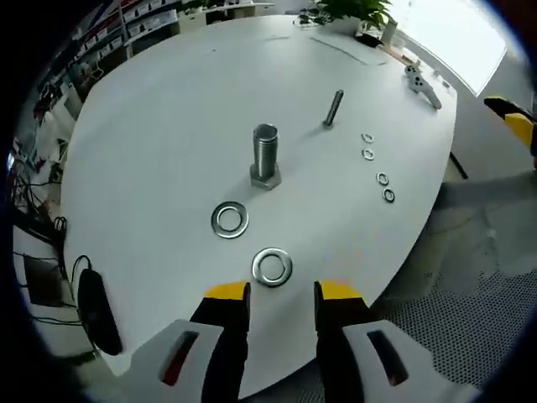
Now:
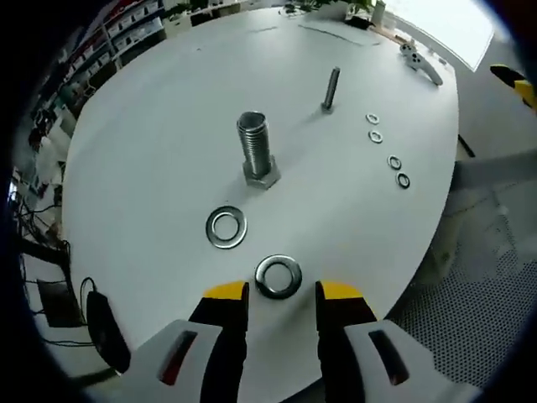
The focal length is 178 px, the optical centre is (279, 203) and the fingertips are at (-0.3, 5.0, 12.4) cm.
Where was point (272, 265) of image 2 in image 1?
[267, 256]
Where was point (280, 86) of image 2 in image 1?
[288, 98]
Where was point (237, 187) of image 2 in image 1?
[242, 186]
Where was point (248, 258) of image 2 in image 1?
[248, 250]
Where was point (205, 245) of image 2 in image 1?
[209, 234]
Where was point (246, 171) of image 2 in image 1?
[252, 173]
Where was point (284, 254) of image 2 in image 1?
[279, 248]
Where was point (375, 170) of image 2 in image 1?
[365, 185]
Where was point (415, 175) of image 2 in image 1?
[401, 192]
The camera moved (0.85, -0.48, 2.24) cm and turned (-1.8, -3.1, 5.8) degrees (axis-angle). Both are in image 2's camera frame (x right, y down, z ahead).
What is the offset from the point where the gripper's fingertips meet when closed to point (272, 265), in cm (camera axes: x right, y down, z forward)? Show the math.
Match in image 1: (267, 256)
Lens distortion: small
With the camera's turn undone = (267, 256) rotated by (1.8, 3.1, -5.8) degrees = (282, 250)
Shift in y = 250 - 265 = -15 px
Pixels from centre = 250 - 203 = 47 px
Depth = (focal length * move down - pixels from centre * move ahead) / shift = (178 * (-0.48) - 47 * 2.24) / (-15) = (-85.44 - 105.28) / (-15) = -190.72 / (-15) = 12.7 cm
Right of the camera ~ -0.5 cm
Down from the camera ~ 4.6 cm
From the fingertips = (right, down, depth) - fingertips = (-0.5, 4.6, 12.7) - (-0.3, 5.0, 12.4) = (-0.2, -0.4, 0.3) cm
Would the fingertips close on that exact spot? yes
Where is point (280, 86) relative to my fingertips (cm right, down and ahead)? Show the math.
Match in image 1: (288, 98)
Lens distortion: too large to triangulate
Estimated depth ~ 20.7 cm
Right of the camera ~ 0.2 cm
Down from the camera ~ -16.3 cm
From the fingertips = (right, down, depth) - fingertips = (0.2, -16.3, 20.7) - (-0.3, 5.0, 12.4) = (0.5, -21.3, 8.3) cm
Would the fingertips close on that exact spot? no
